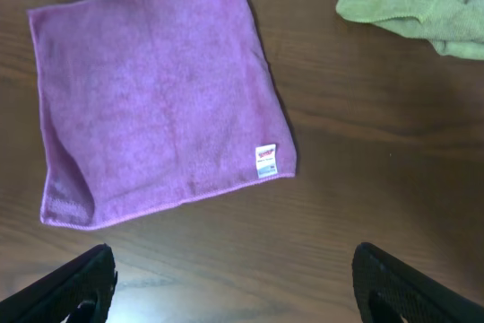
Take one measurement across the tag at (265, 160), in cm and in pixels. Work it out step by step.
Real span ≈ 3.3 cm
Endpoints: (265, 146), (267, 176)
Span in the image = √((267 - 265)² + (176 - 146)²) = 30 px
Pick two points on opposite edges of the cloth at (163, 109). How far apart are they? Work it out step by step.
Real span ≈ 27.6 cm
Endpoints: (40, 117), (278, 103)
Span in the image = √((278 - 40)² + (117 - 103)²) = 238 px
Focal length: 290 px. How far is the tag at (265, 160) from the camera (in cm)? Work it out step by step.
Distance from the camera = focal length · real span / span in the image = 290 · 3.3 / 30 = 31.9 cm
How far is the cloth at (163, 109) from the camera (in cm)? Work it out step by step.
Distance from the camera = focal length · real span / span in the image = 290 · 27.6 / 238 = 33.6 cm
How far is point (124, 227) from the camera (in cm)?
30.6
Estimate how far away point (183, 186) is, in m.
0.31
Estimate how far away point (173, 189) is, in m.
0.31
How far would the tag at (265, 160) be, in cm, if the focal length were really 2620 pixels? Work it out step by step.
Distance from the camera = focal length · real span / span in the image = 2620 · 3.3 / 30 = 288.2 cm
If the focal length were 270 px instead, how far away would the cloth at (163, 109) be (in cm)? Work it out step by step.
Distance from the camera = focal length · real span / span in the image = 270 · 27.6 / 238 = 31.3 cm
